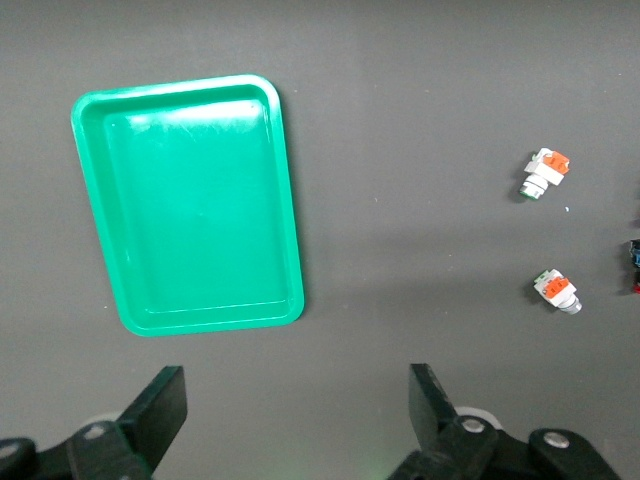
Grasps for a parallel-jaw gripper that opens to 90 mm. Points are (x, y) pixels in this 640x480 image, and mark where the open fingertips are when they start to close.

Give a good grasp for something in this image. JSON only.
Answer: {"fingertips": [[539, 305], [572, 278]]}

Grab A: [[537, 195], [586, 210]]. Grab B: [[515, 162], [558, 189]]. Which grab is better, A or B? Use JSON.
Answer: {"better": "B", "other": "finger_hits_object"}

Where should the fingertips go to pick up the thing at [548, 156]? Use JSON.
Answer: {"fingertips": [[512, 164], [564, 185]]}

